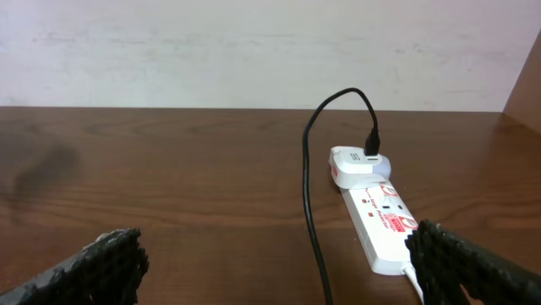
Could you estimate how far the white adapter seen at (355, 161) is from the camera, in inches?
13.3 in.
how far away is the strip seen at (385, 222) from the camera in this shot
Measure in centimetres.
29.5 cm.
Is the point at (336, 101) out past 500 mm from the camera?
Yes.
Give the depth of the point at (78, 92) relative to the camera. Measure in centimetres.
59.7 cm.
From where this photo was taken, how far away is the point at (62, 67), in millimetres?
566 mm.
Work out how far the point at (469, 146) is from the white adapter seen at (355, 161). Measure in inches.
11.7 in.
